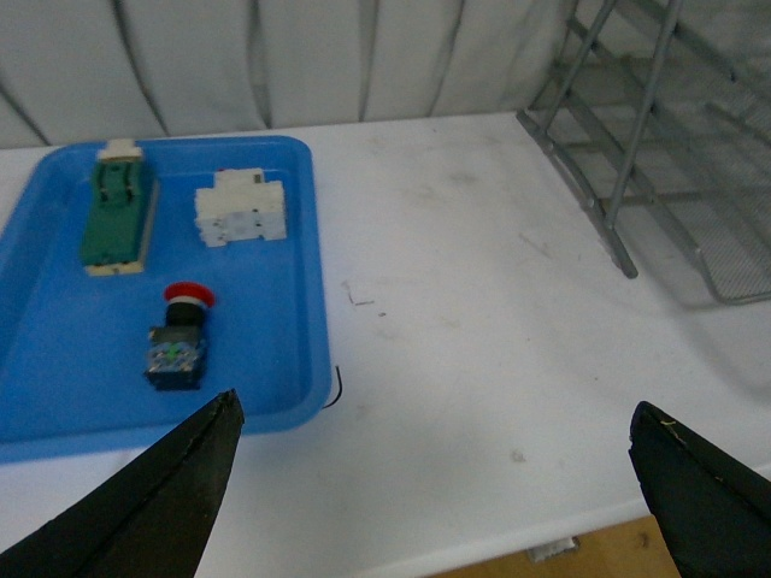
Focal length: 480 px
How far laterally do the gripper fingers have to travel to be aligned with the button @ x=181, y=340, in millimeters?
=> left 153 mm
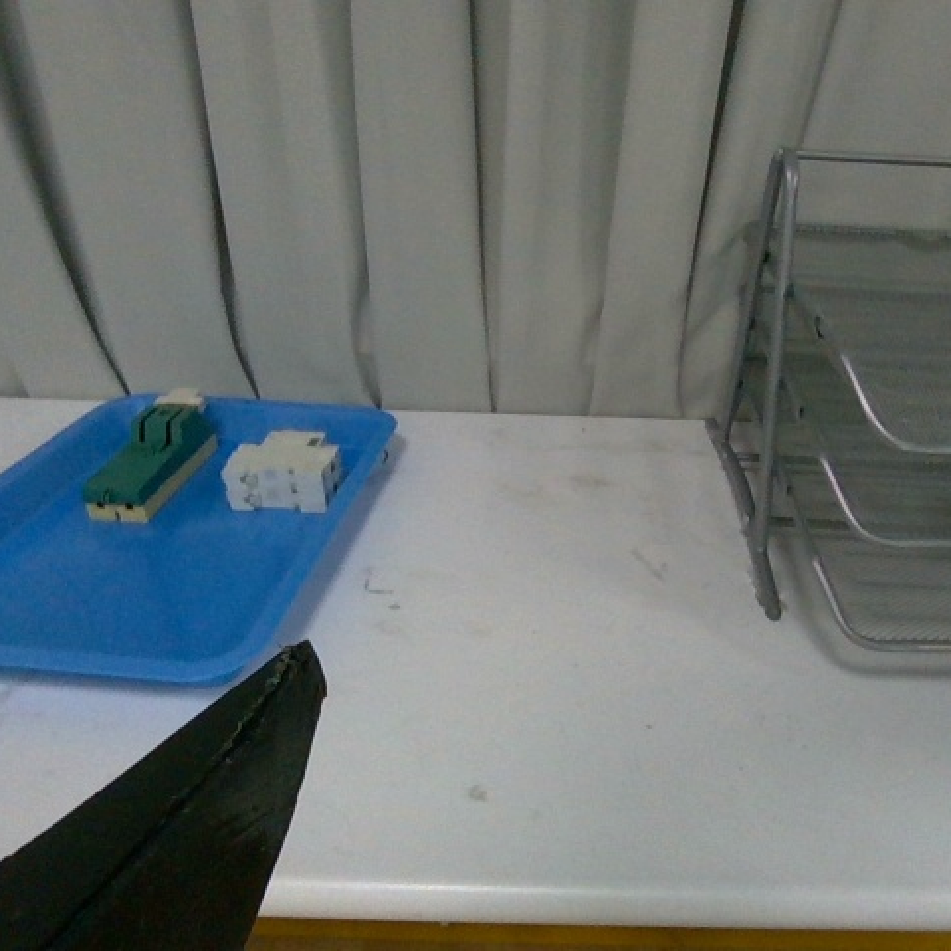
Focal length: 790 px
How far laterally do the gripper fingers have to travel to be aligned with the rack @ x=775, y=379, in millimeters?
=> right 129 mm
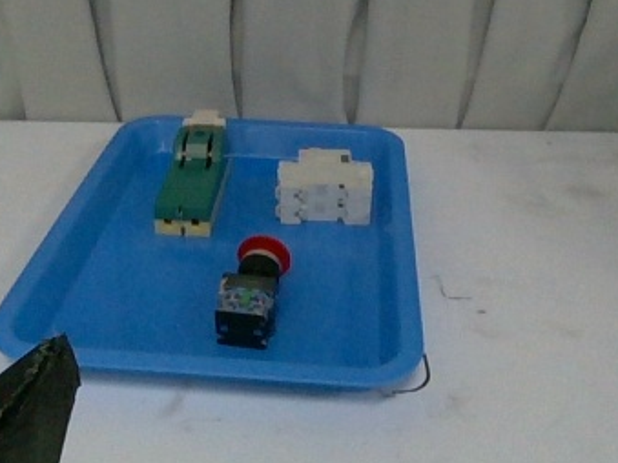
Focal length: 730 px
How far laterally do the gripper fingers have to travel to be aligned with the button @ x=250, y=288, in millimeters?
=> left 35 mm
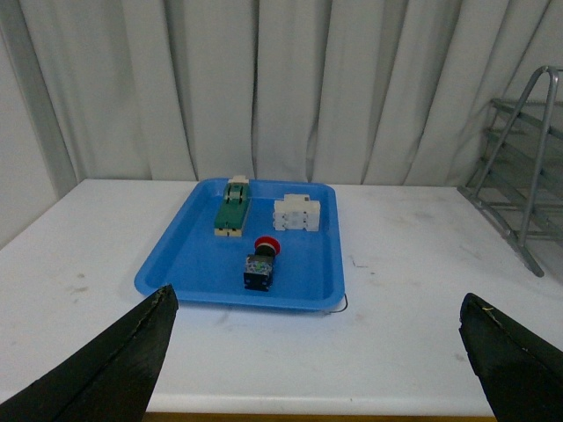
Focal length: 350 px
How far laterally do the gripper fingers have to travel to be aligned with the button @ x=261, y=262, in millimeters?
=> left 34 mm
